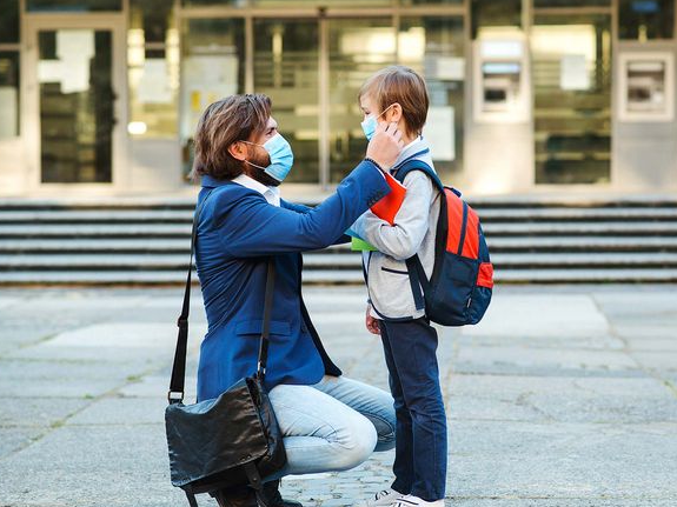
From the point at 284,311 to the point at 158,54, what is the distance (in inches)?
1141

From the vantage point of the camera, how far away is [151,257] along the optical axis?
29.9m

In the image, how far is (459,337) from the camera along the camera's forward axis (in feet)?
64.1

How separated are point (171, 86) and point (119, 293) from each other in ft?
35.1

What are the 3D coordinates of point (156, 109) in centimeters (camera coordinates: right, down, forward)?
(-272, -214, 3781)

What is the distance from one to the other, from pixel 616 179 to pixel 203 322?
16.7 m

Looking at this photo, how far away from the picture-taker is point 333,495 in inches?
402

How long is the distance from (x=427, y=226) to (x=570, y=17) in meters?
28.7

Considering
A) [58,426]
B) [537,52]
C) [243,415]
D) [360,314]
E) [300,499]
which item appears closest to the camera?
[243,415]

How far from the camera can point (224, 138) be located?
8.83 m

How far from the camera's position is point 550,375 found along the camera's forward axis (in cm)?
1598

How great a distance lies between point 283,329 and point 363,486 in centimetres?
184

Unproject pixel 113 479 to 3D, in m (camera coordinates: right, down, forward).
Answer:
(-0.97, 0.98, 10.98)

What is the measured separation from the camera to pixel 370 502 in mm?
9526

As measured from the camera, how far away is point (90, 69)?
37845mm

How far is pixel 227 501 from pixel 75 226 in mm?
23113

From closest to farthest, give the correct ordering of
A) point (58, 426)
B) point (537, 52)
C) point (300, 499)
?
point (300, 499) → point (58, 426) → point (537, 52)

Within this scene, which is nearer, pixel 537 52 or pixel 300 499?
pixel 300 499

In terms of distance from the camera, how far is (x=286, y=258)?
357 inches

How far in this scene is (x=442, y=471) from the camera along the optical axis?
912 cm

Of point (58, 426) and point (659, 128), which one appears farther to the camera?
point (659, 128)

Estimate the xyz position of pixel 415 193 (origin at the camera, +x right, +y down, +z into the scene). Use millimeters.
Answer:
(267, -210, 8848)

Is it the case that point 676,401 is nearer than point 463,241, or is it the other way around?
point 463,241
